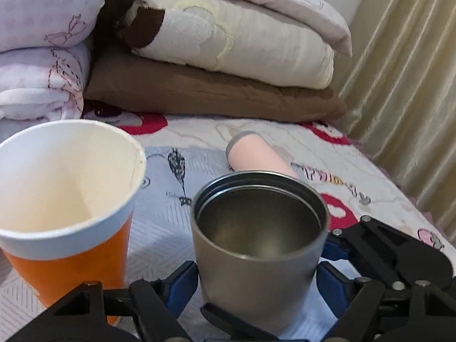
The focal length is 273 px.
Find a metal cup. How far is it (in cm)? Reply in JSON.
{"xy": [257, 247], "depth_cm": 17.6}
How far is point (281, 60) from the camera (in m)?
0.525
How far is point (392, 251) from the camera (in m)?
0.164
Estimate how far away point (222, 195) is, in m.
0.161
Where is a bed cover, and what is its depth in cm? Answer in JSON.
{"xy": [164, 232], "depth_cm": 26.3}
